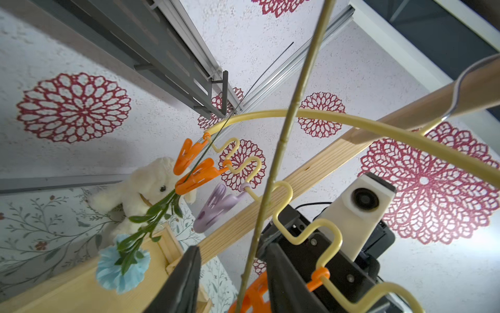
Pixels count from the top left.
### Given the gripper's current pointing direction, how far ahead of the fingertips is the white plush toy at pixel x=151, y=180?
241mm ahead.

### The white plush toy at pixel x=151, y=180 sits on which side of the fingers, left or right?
Left, that's it.

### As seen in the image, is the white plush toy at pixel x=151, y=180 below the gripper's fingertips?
No.

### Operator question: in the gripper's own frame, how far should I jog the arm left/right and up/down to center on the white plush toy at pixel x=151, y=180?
The gripper should go 178mm left and 121mm down.

